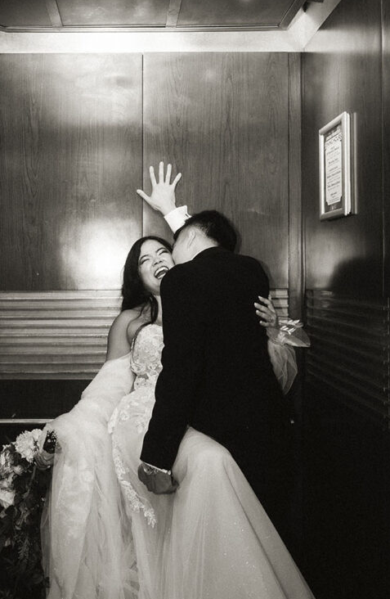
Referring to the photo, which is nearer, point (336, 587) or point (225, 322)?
point (225, 322)

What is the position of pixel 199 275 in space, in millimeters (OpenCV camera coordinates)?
(14, -82, 2269)

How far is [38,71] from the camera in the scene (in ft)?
11.5

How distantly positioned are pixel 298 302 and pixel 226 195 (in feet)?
2.27

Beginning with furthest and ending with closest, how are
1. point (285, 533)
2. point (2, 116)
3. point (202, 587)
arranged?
1. point (2, 116)
2. point (285, 533)
3. point (202, 587)

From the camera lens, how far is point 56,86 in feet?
11.5

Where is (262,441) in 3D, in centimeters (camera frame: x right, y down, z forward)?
(24, 50, 232)

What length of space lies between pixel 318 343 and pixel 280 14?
1635 millimetres

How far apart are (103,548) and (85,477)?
26cm

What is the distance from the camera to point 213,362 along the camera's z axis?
2279 millimetres

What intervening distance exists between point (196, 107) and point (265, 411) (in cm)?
187

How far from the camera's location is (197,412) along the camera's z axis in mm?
2350

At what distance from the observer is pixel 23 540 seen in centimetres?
259

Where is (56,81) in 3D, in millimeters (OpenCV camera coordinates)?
(-736, -1152, 3510)

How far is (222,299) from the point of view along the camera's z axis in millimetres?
2266

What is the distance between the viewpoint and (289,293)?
353 cm

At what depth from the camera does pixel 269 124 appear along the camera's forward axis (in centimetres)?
353

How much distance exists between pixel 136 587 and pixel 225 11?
8.63ft

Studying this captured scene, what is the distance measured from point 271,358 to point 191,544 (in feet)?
2.91

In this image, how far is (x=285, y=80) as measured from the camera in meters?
3.53

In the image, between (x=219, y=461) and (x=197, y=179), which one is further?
(x=197, y=179)

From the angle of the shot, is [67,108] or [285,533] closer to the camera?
[285,533]

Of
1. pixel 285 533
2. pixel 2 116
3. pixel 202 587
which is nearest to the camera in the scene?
pixel 202 587
